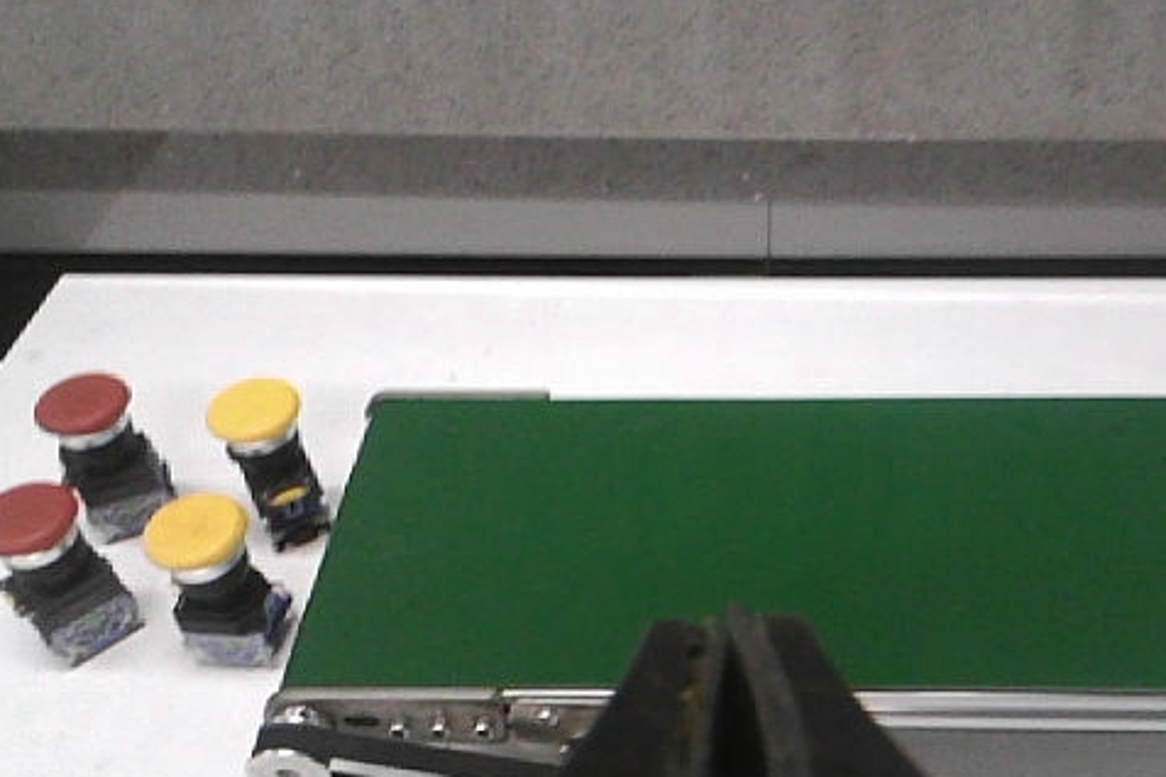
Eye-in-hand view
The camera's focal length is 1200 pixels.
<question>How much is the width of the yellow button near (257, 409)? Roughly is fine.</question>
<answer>37 millimetres</answer>
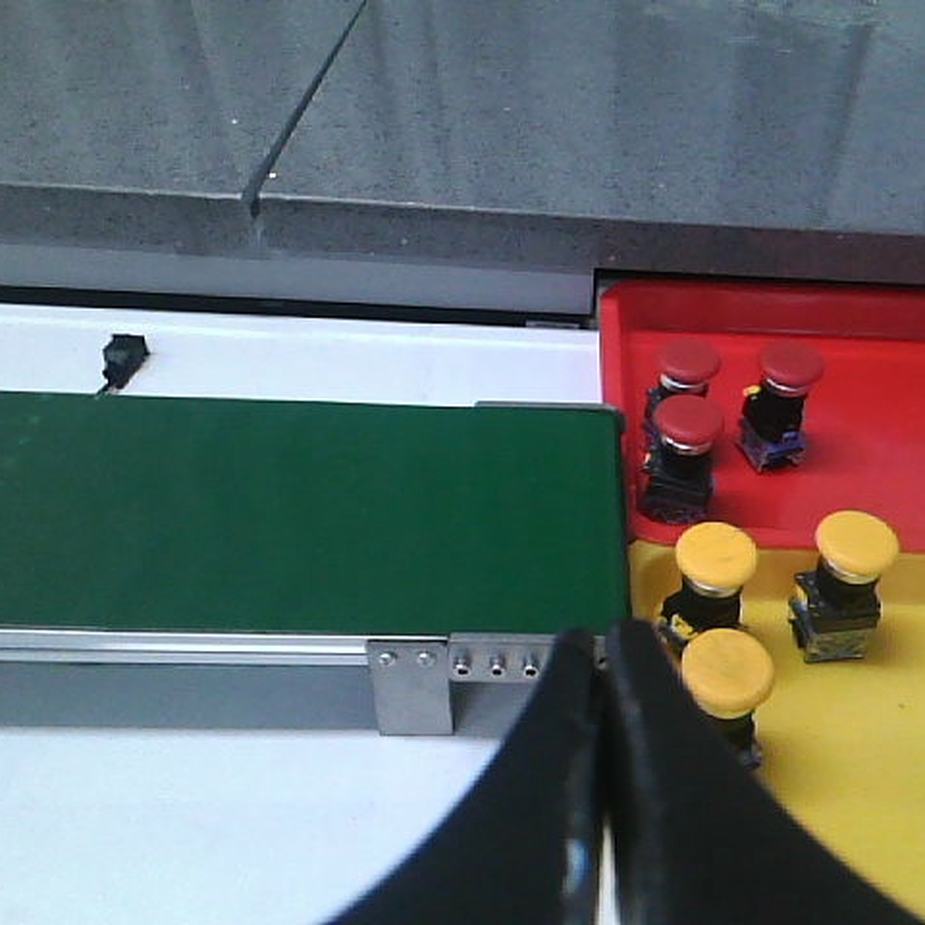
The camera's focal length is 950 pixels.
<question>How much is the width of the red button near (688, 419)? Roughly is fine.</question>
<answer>36 millimetres</answer>
